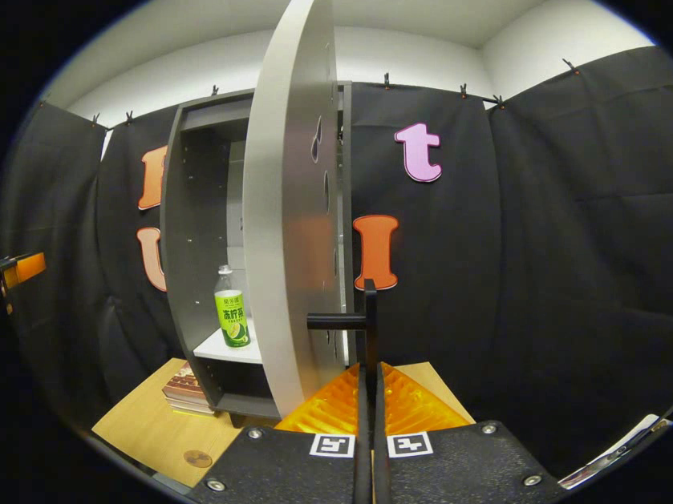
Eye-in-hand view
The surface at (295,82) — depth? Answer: 9.5 cm.
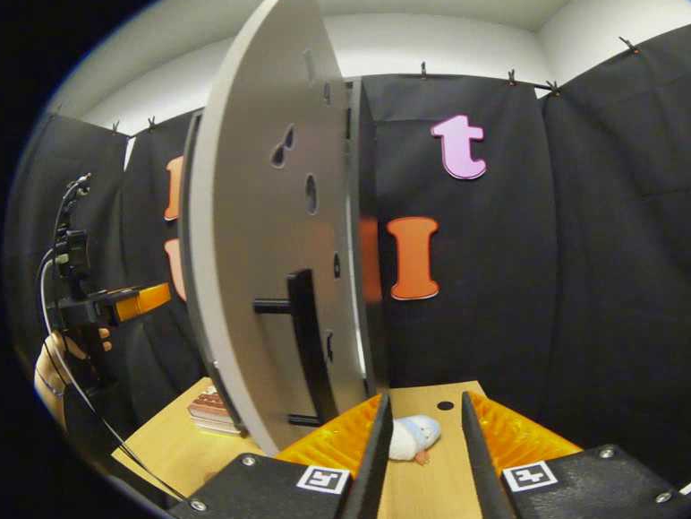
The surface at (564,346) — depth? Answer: 77.8 cm.
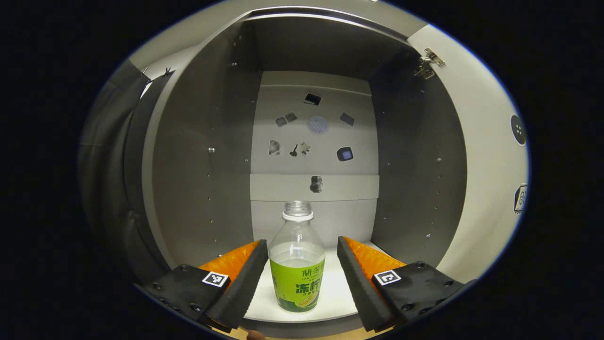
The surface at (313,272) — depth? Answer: 12.3 cm.
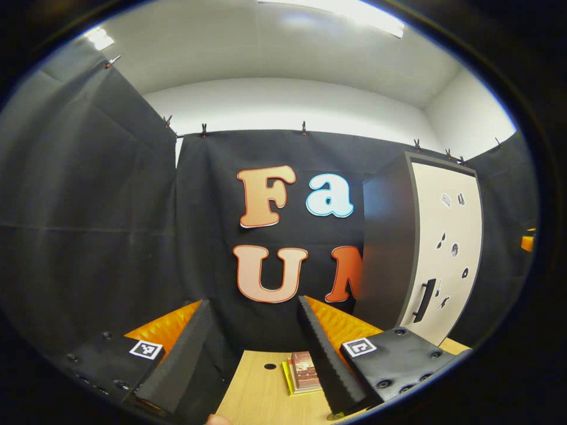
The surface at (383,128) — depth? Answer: 163.7 cm.
